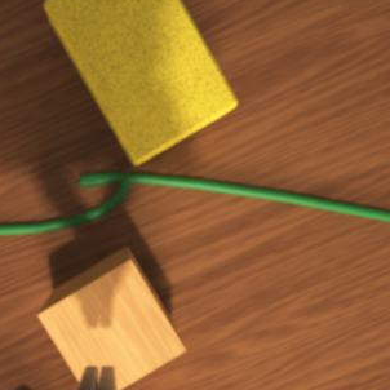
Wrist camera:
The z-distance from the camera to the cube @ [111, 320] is 0.188 meters.
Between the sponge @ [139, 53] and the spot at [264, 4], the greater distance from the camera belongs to the spot at [264, 4].
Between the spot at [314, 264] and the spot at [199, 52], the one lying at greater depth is the spot at [314, 264].
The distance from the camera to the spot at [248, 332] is 0.250 meters.
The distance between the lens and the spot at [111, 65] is 0.207 meters.
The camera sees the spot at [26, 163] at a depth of 0.226 meters.
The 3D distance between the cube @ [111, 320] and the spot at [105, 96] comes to 0.106 meters.
